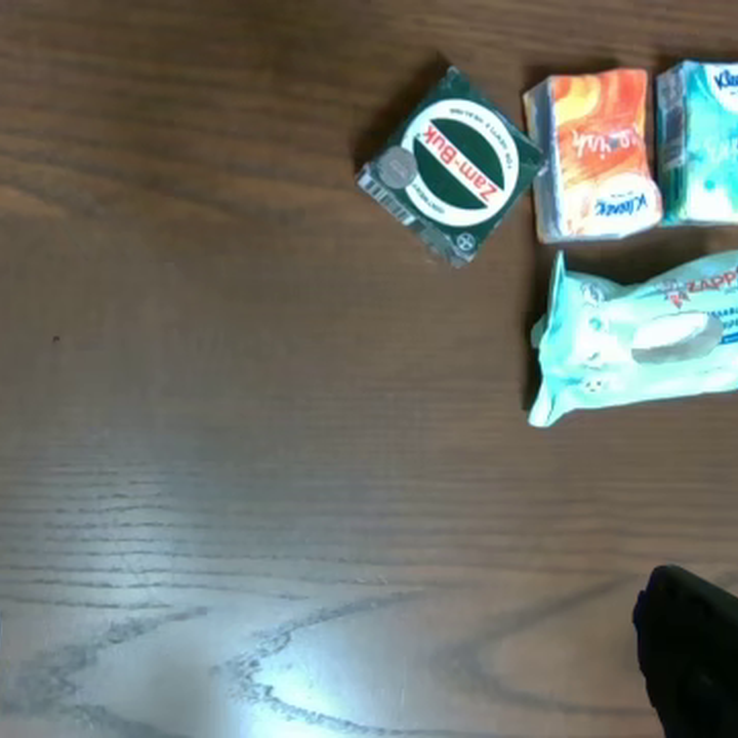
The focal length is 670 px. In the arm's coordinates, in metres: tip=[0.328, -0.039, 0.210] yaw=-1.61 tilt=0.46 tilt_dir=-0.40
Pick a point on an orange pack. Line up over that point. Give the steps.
Orange pack: pixel (585, 109)
Spot straight below the gripper: (224, 430)
Error right in the image ≈ 0.156 m
Error up in the image ≈ 0.147 m
Image right, in the arm's axes = (cos(yaw), sin(yaw)) = (cos(-1.61), sin(-1.61)) = (-0.039, -0.999)
Image up, in the arm's axes = (-sin(yaw), cos(yaw)) = (0.999, -0.039)
Move = error right × image right + error up × image up = 0.156 × (-0.039, -0.999) + 0.147 × (0.999, -0.039) = (0.141, -0.162) m
Target = tip + move = (0.328, -0.039) + (0.141, -0.162) = (0.469, -0.201) m
Length of the move = √(0.141² + (-0.162)²) = 0.215 m
Lined up before the move (within 0.02 m)? 0.215 ≥ 0.02, so no
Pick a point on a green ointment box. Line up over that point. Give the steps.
Green ointment box: pixel (454, 171)
Spot straight below the gripper: (224, 430)
Error right in the image ≈ 0.097 m
Error up in the image ≈ 0.118 m
Image right, in the arm's axes = (cos(yaw), sin(yaw)) = (cos(-1.61), sin(-1.61)) = (-0.039, -0.999)
Image up, in the arm's axes = (-sin(yaw), cos(yaw)) = (0.999, -0.039)
Move = error right × image right + error up × image up = 0.097 × (-0.039, -0.999) + 0.118 × (0.999, -0.039) = (0.114, -0.102) m
Target = tip + move = (0.328, -0.039) + (0.114, -0.102) = (0.442, -0.141) m
Length of the move = √(0.114² + (-0.102)²) = 0.153 m
Lined up before the move (within 0.02 m)? 0.153 ≥ 0.02, so no
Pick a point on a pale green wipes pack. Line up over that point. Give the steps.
Pale green wipes pack: pixel (640, 341)
Spot straight below the gripper: (224, 430)
Error right in the image ≈ 0.184 m
Error up in the image ≈ 0.044 m
Image right, in the arm's axes = (cos(yaw), sin(yaw)) = (cos(-1.61), sin(-1.61)) = (-0.039, -0.999)
Image up, in the arm's axes = (-sin(yaw), cos(yaw)) = (0.999, -0.039)
Move = error right × image right + error up × image up = 0.184 × (-0.039, -0.999) + 0.044 × (0.999, -0.039) = (0.037, -0.186) m
Target = tip + move = (0.328, -0.039) + (0.037, -0.186) = (0.365, -0.225) m
Length of the move = √(0.037² + (-0.186)²) = 0.190 m
Lined up before the move (within 0.02 m)? 0.190 ≥ 0.02, so no
